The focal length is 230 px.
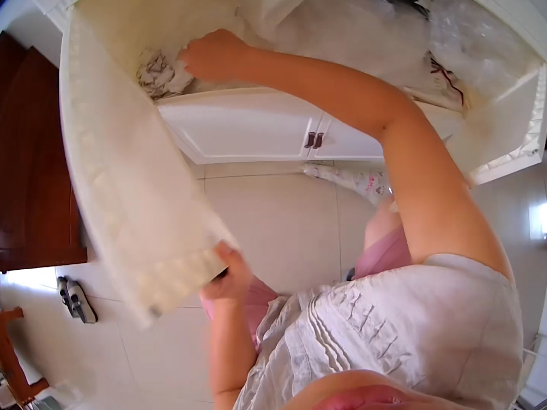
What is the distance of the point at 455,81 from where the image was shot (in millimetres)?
417

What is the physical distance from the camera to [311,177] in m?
0.860

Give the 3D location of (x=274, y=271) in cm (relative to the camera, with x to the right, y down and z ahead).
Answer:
(0.1, 24.6, 84.2)

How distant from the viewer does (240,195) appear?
871 mm

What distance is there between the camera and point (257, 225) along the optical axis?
0.868 metres

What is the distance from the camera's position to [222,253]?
9.41 inches

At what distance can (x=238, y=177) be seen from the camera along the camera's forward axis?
876mm

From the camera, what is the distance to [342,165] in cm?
84.8

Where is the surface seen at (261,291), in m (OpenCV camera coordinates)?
(-0.031, 0.216, 0.550)

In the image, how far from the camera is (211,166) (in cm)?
87.8

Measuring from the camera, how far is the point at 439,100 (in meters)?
0.443
